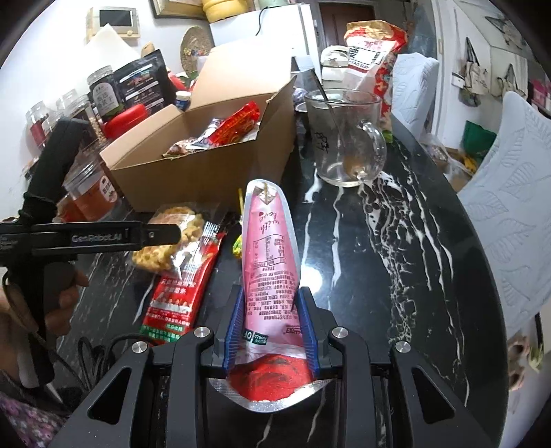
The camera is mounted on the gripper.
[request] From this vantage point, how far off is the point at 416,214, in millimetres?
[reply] Approximately 200 millimetres.
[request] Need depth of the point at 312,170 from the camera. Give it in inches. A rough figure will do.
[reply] The camera is 11 inches from the point at 312,170.
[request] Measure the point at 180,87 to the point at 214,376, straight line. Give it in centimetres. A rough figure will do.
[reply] Best guess: 55 centimetres.
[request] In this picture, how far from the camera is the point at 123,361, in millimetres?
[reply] 52 millimetres.
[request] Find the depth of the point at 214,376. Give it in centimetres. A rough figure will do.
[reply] 6 centimetres.
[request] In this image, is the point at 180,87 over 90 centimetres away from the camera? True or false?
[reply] false
